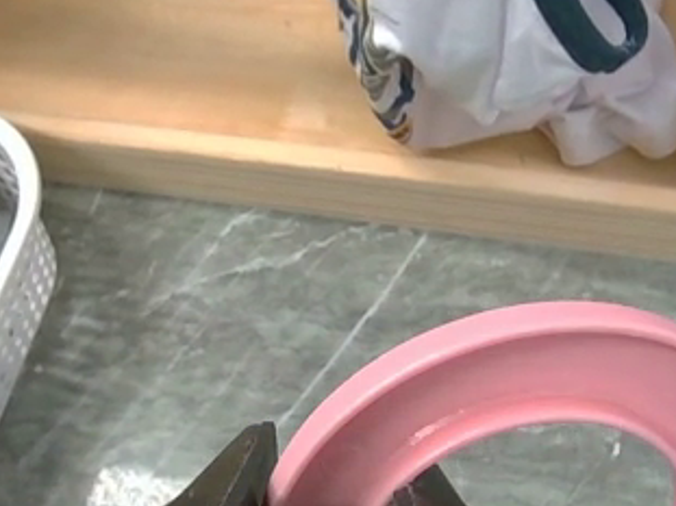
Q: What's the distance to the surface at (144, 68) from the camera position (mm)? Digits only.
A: 599
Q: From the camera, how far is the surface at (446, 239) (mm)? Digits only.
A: 511
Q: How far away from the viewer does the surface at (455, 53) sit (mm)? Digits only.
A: 381
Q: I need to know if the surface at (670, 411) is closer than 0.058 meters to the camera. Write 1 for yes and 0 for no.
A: 0
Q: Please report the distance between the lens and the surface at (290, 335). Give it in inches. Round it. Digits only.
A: 19
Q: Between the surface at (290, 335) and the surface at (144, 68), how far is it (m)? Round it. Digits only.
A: 0.23
